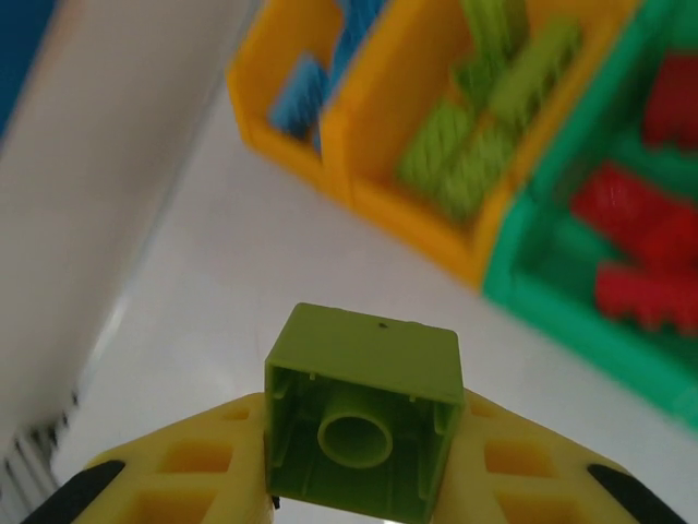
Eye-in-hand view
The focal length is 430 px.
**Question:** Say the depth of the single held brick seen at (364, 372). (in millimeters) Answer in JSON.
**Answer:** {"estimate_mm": 70}

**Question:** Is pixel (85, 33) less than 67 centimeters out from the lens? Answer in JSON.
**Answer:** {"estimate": true}

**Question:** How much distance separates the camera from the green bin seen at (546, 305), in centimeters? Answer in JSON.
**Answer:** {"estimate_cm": 21.9}

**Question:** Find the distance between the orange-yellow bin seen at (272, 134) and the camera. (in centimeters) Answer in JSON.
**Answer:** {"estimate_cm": 34.4}

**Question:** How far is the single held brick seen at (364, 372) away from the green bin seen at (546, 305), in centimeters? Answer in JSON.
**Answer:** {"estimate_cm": 17.9}

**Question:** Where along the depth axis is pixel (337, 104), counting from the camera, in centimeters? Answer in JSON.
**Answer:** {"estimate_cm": 26.9}

